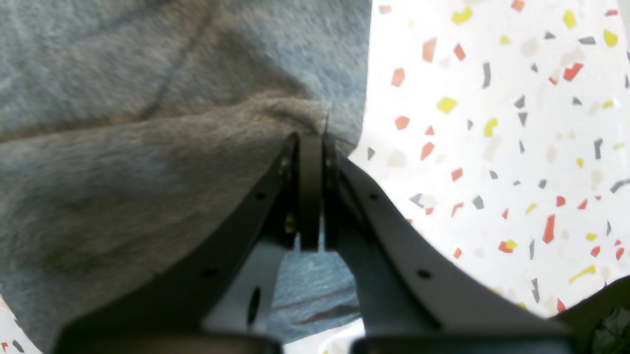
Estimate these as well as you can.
In this picture, how far from the camera is the spot at pixel (494,188)?
17.8 centimeters

In this picture, how far from the camera is the spot at pixel (49,164)?
12.0 centimeters

In this picture, how far from the camera is the spot at pixel (36,52)?
11.5 centimeters

In this picture, how far from the camera is the spot at pixel (619,27)?
17.0 centimeters

In this picture, how far from the camera is the spot at pixel (33,336)?
13.5 centimeters

In this picture, how far from the camera is the spot at pixel (296,73)?
13.1 centimeters

distance the spot at pixel (619,27) and the spot at pixel (33,336)
38.9 centimeters

